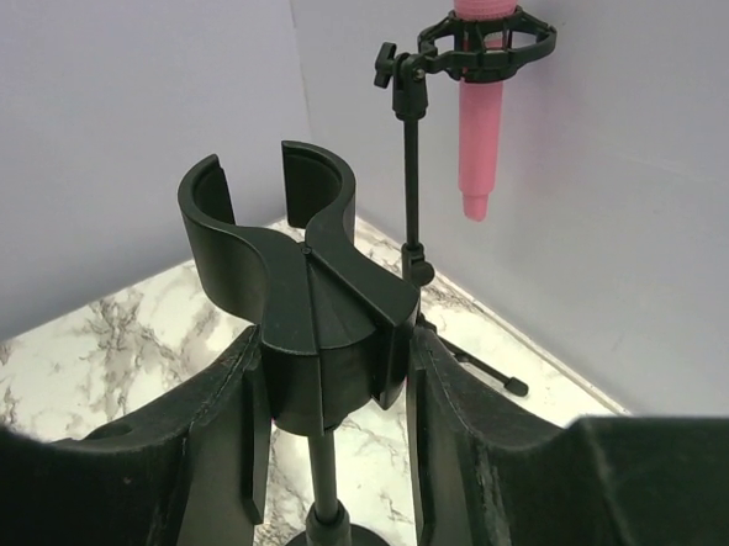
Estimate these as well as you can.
camera range to pixel <196, 180> (centimeters) = 16.9
camera range to pixel <231, 444> (centimeters) = 9.3
camera range to pixel <274, 541> (centimeters) = 38.5
camera range to pixel <655, 248> (centimeters) = 36.9
